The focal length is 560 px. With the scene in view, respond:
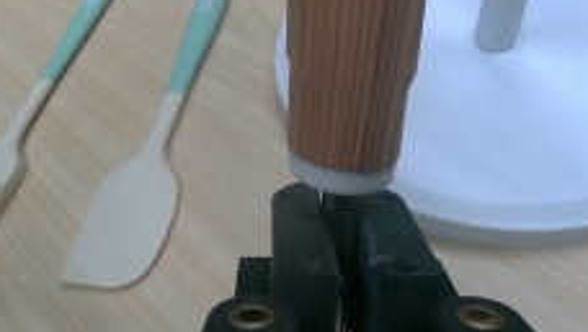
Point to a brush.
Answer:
(14, 135)

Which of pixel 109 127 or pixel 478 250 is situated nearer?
pixel 478 250

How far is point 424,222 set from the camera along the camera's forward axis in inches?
8.56

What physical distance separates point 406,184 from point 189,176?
0.320 feet

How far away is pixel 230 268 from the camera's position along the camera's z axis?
8.82 inches

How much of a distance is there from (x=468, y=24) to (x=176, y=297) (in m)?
0.186

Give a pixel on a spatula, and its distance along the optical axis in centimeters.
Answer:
(153, 158), 26.2 centimeters

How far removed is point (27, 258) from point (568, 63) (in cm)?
25.4

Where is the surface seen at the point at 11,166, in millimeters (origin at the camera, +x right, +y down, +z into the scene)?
(-136, 0, 266)

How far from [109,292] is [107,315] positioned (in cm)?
1.0

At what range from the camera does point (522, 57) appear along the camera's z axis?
0.257m

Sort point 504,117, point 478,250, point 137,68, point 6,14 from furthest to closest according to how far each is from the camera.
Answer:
point 6,14 > point 137,68 > point 504,117 > point 478,250

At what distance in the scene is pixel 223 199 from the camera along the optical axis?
0.245 m

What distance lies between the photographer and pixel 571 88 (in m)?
0.243

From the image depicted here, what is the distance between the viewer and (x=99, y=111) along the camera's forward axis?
0.948 ft

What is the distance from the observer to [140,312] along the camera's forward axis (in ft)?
0.715

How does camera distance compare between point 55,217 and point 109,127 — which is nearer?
point 55,217

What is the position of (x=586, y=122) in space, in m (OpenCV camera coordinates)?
(0.119, -0.018, 0.232)

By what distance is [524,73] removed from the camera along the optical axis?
0.252 m
